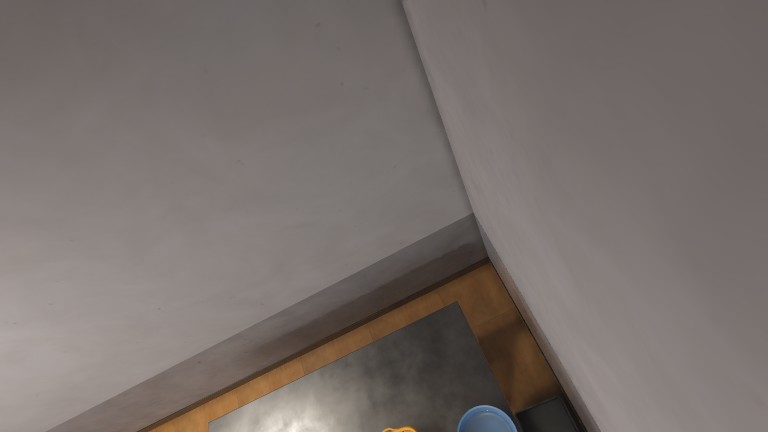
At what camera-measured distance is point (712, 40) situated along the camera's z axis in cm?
20.8

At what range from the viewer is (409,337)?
72.40 inches

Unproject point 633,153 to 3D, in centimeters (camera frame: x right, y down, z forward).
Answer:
(19.4, -4.9, 33.5)

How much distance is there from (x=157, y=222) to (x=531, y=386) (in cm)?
197.5

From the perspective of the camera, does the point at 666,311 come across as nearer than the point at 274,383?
Yes

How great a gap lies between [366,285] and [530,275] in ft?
3.783

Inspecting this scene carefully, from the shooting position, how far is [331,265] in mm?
1933

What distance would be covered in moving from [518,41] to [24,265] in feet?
4.820

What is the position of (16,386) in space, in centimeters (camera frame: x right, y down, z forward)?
(-153.7, 71.3, 179.6)

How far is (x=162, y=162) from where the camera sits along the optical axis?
44.40 inches

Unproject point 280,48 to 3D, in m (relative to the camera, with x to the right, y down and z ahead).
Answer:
(-0.238, -0.384, 0.986)

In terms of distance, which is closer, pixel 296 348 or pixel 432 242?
pixel 432 242

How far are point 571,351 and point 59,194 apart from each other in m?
1.431

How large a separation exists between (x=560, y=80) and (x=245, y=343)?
2.256m

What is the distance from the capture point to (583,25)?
0.311 metres

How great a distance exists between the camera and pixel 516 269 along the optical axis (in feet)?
4.932

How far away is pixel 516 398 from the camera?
2280mm

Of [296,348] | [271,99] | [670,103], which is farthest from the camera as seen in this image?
[296,348]

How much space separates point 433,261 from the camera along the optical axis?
2.316 metres

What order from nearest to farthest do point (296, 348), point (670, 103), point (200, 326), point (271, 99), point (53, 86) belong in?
point (670, 103) → point (53, 86) → point (271, 99) → point (200, 326) → point (296, 348)

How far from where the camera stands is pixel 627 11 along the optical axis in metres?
0.257

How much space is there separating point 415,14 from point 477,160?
1.268 ft

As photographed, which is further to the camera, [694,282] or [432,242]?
[432,242]
